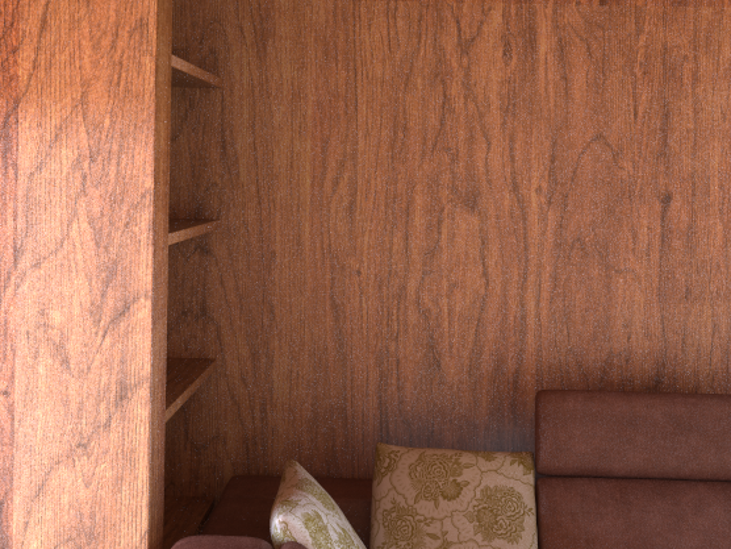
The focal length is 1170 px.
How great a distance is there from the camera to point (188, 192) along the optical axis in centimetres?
315

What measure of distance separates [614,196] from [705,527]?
0.87m

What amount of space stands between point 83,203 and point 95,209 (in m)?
0.03

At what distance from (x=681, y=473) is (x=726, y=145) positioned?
0.87 m

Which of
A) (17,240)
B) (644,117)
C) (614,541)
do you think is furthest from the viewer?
(644,117)

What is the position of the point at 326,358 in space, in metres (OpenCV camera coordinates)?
(-0.11, 0.23, 3.18)

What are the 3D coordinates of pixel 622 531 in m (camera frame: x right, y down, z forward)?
(0.62, 0.61, 2.84)

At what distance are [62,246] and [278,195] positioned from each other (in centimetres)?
91

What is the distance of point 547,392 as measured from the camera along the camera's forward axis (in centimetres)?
297

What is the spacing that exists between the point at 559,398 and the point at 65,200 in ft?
4.40

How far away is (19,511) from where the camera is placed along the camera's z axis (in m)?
2.37

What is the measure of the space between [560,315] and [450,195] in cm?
44

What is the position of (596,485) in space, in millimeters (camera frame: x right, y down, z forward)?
(567, 515, 2905)

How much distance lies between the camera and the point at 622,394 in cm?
296

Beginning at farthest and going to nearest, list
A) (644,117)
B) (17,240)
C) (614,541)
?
(644,117) > (614,541) > (17,240)

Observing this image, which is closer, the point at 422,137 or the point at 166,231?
the point at 166,231

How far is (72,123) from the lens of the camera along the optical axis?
90.5 inches

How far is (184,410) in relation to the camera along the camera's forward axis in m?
3.20

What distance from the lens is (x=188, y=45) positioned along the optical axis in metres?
3.11

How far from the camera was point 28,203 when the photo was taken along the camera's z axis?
7.60ft

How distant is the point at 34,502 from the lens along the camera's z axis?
2.37 m

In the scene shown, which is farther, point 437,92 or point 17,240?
point 437,92

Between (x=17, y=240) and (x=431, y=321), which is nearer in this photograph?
(x=17, y=240)
